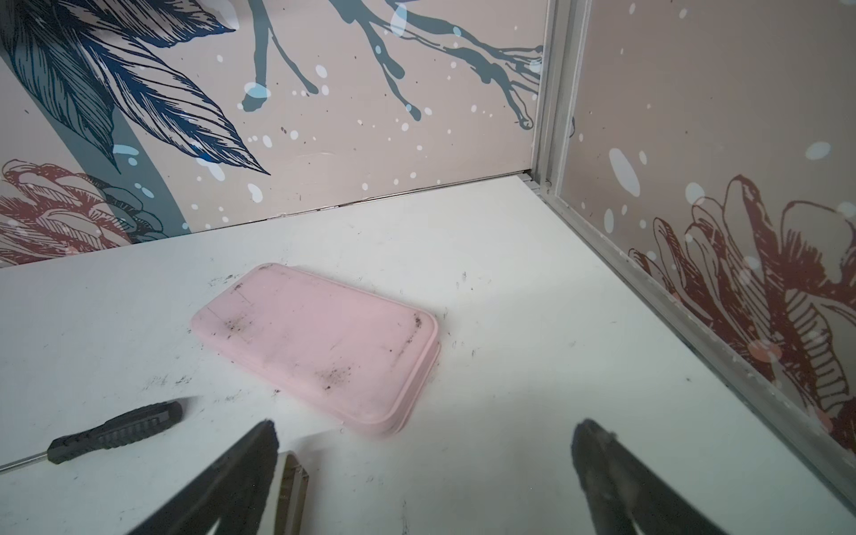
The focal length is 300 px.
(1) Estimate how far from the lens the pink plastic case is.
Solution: ~202 millimeters.
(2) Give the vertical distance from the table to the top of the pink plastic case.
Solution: ~31 millimeters.
